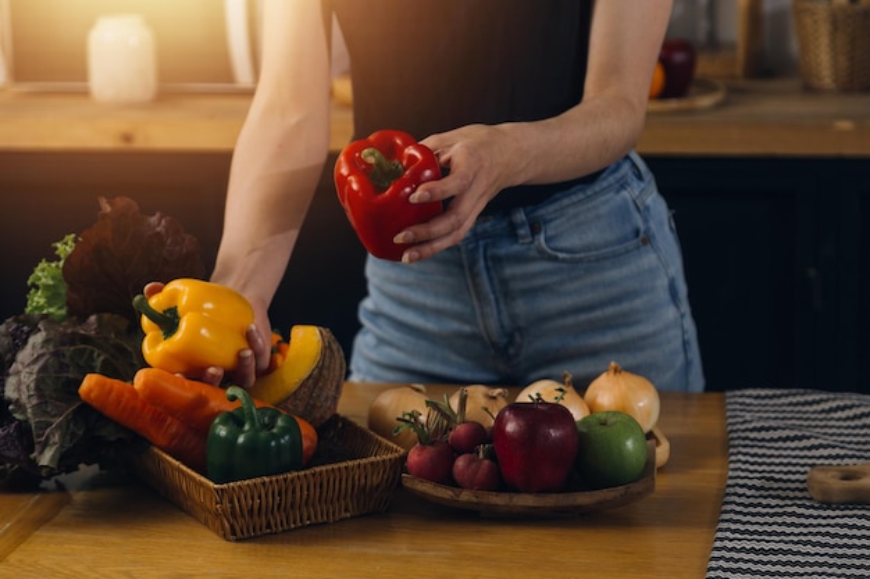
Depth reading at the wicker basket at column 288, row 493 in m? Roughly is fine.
1.8 metres
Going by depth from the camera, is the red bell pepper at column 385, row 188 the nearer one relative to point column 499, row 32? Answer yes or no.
yes
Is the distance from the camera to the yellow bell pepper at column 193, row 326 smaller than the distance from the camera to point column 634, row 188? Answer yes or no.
yes
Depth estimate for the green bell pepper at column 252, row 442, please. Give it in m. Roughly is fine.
1.8 metres
